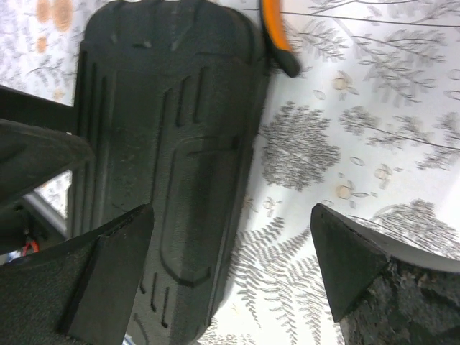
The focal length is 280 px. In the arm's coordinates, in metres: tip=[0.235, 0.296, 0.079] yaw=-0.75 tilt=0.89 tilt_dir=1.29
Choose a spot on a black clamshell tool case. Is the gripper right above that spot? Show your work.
Black clamshell tool case: pixel (173, 77)
Going straight down, the gripper lands at: (280, 191)
Offset right in the image: about -0.045 m
Offset up in the image: about 0.076 m
Image right, in the arm's axes = (cos(yaw), sin(yaw)) = (cos(-0.75), sin(-0.75)) = (0.732, -0.682)
Image up, in the arm's axes = (-sin(yaw), cos(yaw)) = (0.682, 0.732)
Move = offset right * image right + offset up * image up = -0.045 * (0.732, -0.682) + 0.076 * (0.682, 0.732) = (0.019, 0.086) m
New position = tip + move = (0.235, 0.296) + (0.019, 0.086) = (0.254, 0.382) m
Distance to move = sqrt(0.019^2 + 0.086^2) = 0.088 m
Lined up (within 0.02 m)? 0.088 >= 0.02, so no
